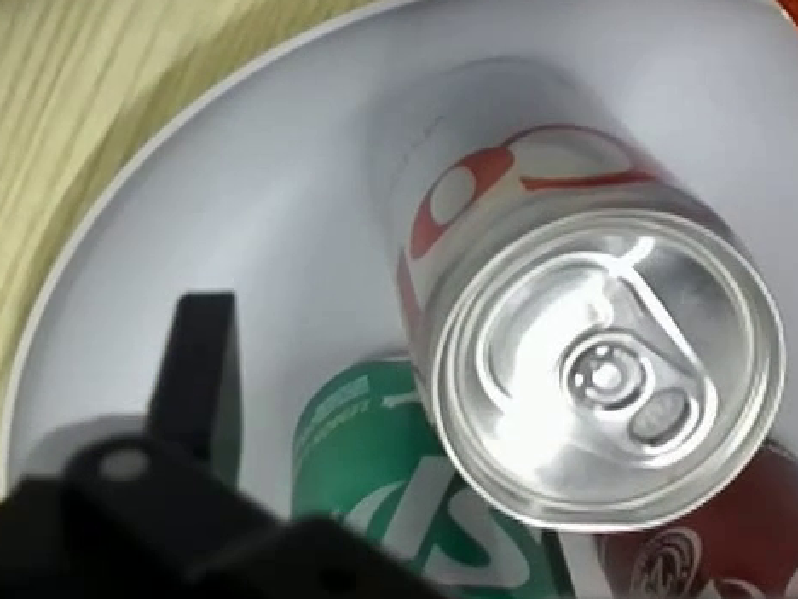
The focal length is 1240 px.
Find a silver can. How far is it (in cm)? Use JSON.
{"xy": [582, 296], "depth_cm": 18.5}
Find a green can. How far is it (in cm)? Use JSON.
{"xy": [377, 478], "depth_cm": 24.5}
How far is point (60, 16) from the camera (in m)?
0.275
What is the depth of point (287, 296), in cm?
29.4
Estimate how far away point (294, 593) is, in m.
0.087
